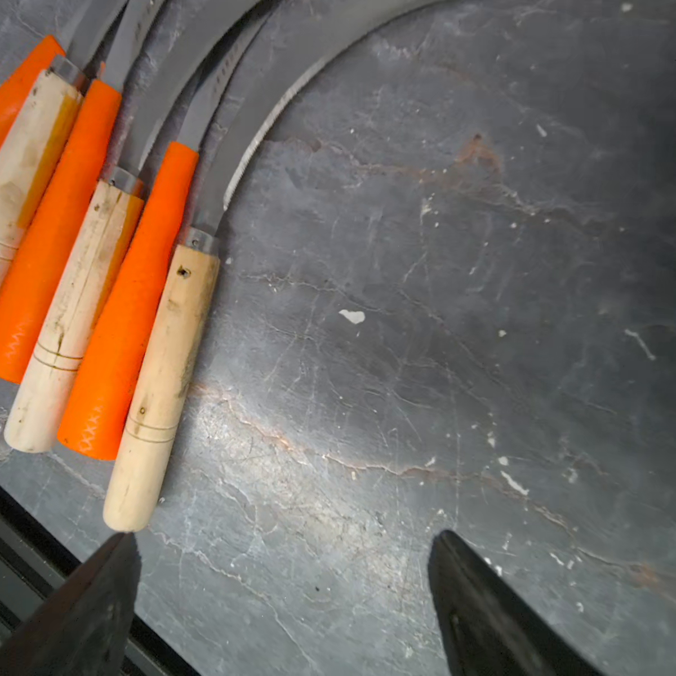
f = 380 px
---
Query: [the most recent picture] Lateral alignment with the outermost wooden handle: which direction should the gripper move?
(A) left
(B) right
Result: (A)
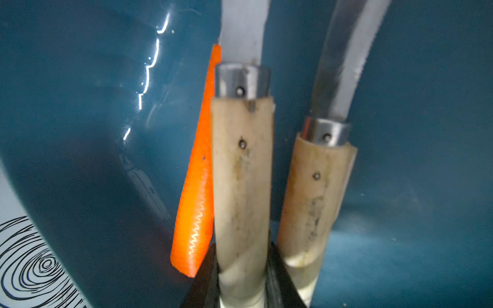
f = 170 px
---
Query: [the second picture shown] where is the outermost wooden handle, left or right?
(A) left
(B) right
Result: (B)
